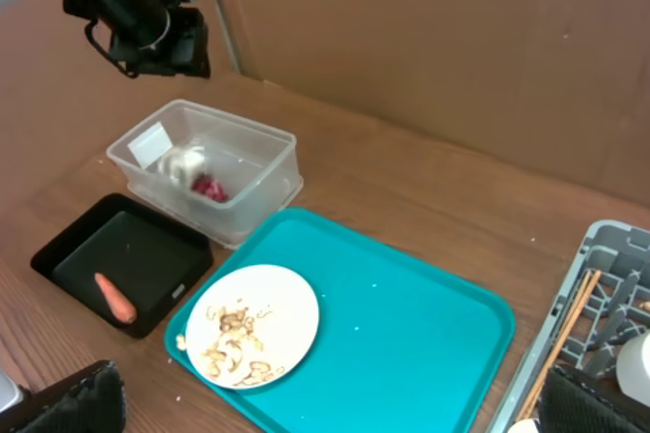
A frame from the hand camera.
width of the shallow black tray located at (x=160, y=256) less than 30 cm?
A) Yes
B) No
A)
To get the small orange carrot located at (x=113, y=295) to the horizontal middle of the wrist-camera image, which way does it need to be moved sideways?
A) right
B) left
A)
Right or left? Which way must the shallow black tray located at (x=160, y=256) be moved for it to appear horizontally centred in the photo?
A) left
B) right
B)
